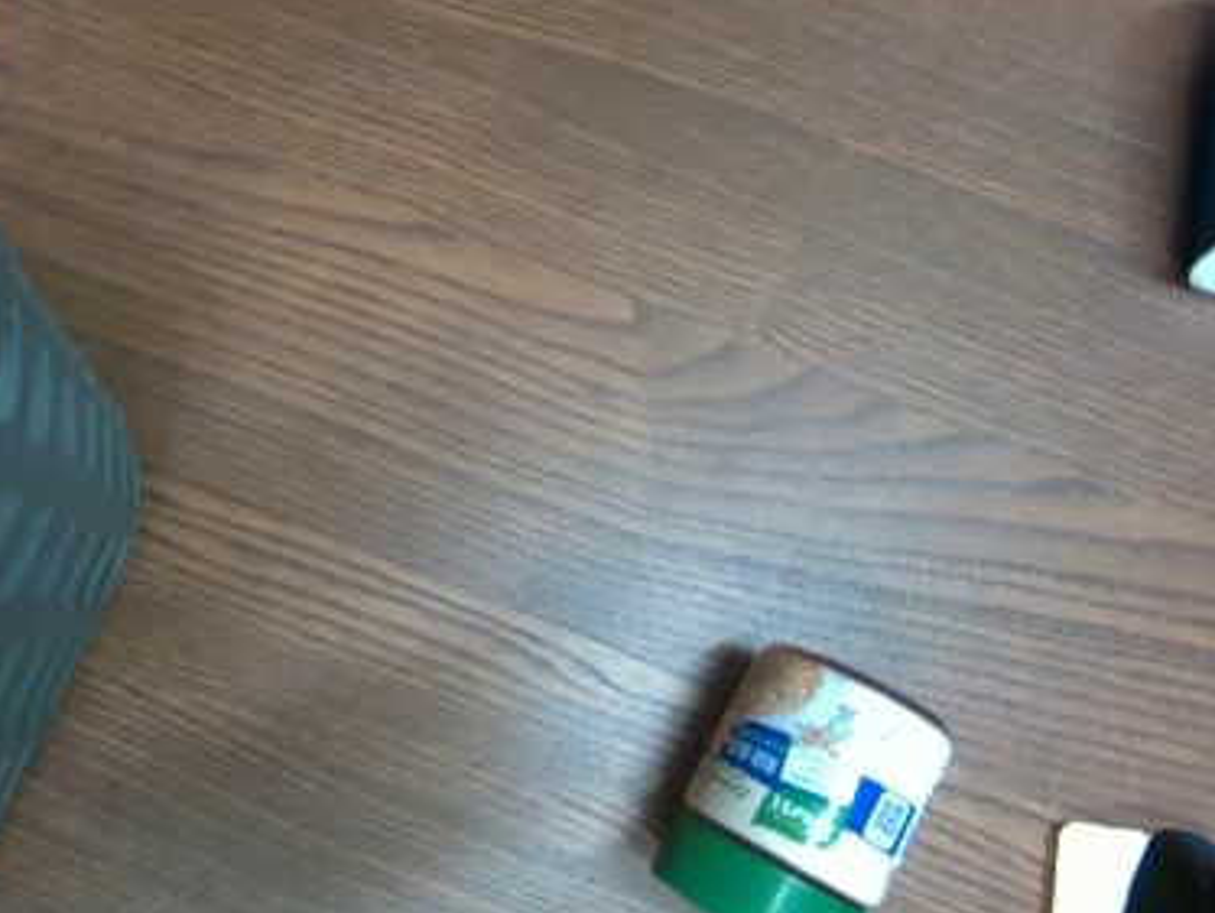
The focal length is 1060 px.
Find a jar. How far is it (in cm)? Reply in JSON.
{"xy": [791, 833], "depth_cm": 30.6}
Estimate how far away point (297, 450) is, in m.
0.377
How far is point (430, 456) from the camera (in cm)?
37.9
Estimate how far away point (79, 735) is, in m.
0.362
